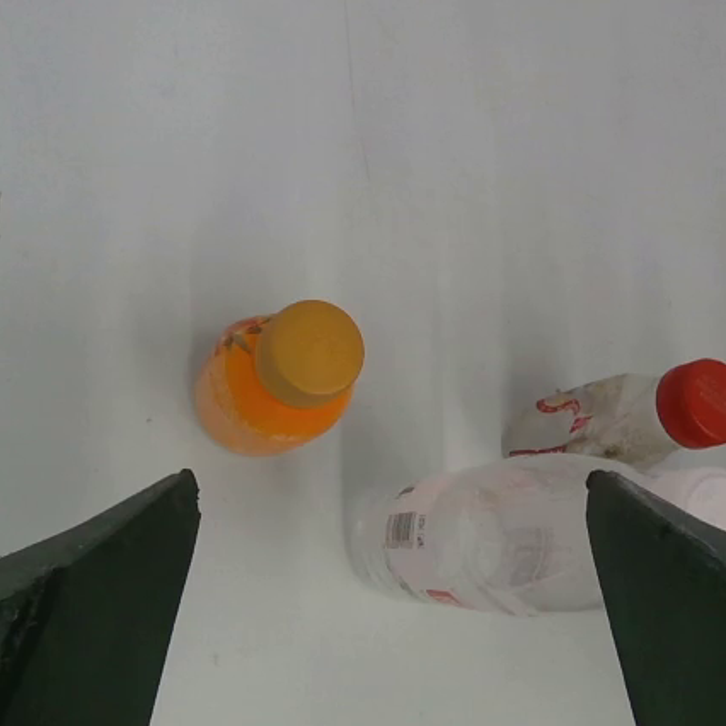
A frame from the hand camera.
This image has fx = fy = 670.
As pictured, are the gripper fingers to the right or the left of the bottle near 276,380?

Right

Is the red cap near 704,406 to the right of the tool center point of the end effector? (yes/no)

Yes

